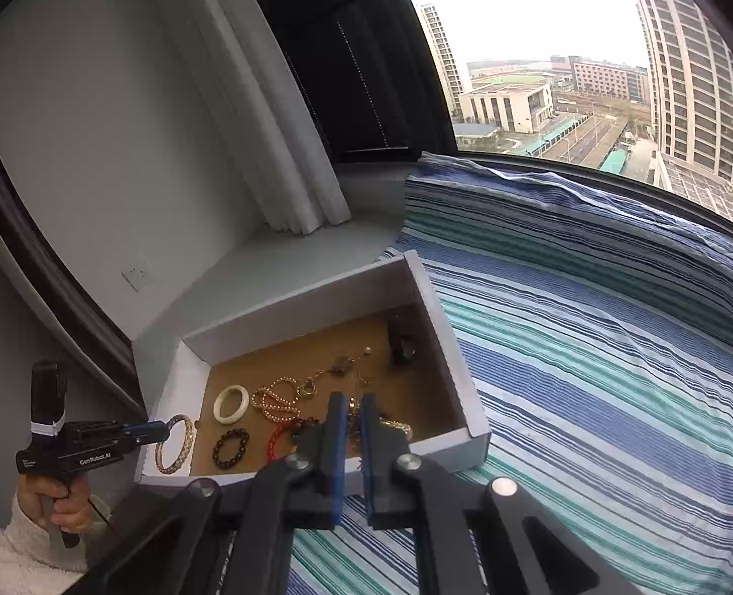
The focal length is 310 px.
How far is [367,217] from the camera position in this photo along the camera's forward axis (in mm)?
842

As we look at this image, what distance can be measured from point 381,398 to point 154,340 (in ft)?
2.47

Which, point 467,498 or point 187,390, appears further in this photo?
point 187,390

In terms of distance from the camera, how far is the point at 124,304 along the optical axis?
0.79 m

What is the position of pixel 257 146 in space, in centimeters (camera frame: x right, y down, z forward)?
(-29.0, -41.8, 73.1)

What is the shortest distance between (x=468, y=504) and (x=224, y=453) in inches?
19.05

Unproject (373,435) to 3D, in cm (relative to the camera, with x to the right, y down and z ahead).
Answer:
(0.3, 4.4, 9.1)

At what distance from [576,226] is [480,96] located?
362 millimetres

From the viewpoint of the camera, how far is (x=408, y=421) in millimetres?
381

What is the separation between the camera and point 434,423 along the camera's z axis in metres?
0.37

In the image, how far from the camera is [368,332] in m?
0.52

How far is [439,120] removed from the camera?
634 millimetres

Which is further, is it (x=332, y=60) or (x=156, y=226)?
(x=156, y=226)

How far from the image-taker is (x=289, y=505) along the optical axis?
6.0 centimetres

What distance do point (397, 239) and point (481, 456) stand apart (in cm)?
51.0

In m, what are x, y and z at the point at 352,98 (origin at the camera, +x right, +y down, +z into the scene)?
(-0.032, -0.568, 0.743)

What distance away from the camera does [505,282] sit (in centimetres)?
50.9

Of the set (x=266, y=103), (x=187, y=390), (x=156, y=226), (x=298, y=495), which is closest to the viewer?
(x=298, y=495)

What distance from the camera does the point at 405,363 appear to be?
17.77 inches

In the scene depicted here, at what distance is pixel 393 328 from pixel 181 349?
0.41 m

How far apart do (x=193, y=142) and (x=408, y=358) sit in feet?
3.08

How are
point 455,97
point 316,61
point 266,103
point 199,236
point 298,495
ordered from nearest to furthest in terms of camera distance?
point 298,495
point 455,97
point 266,103
point 316,61
point 199,236

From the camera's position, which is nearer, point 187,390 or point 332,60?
point 187,390
